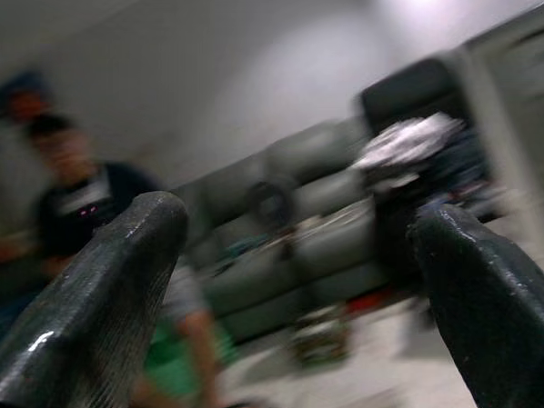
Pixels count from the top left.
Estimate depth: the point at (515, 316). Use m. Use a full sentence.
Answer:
The camera is separated from the point at (515, 316) by 0.063 metres.
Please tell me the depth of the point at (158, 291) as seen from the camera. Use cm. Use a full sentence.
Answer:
Relative to the camera, the point at (158, 291) sits at a depth of 8.4 centimetres.
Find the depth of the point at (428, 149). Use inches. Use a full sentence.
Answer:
The distance from the camera to the point at (428, 149) is 38.8 inches.
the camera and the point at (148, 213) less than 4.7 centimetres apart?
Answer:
No
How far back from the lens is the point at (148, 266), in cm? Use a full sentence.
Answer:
The distance between the lens and the point at (148, 266) is 7.6 centimetres.
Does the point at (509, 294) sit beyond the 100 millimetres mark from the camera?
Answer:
No
